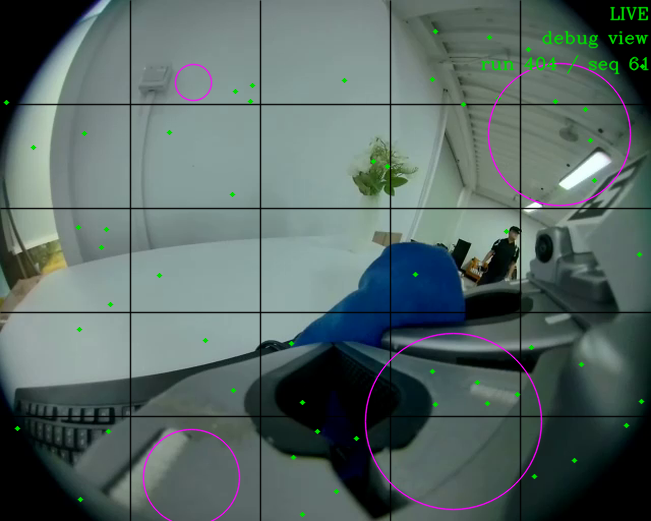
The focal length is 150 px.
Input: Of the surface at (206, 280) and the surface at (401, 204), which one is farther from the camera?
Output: surface at (401, 204)
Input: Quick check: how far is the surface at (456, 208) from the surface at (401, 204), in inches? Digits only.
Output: 126.2
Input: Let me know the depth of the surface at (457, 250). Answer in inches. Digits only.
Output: 118.9
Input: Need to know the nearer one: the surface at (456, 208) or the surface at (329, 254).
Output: surface at (329, 254)
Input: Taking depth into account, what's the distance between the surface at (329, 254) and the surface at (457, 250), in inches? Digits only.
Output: 157.4
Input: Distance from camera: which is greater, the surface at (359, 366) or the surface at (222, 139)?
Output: surface at (222, 139)
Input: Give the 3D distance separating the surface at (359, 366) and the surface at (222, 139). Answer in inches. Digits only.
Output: 25.1
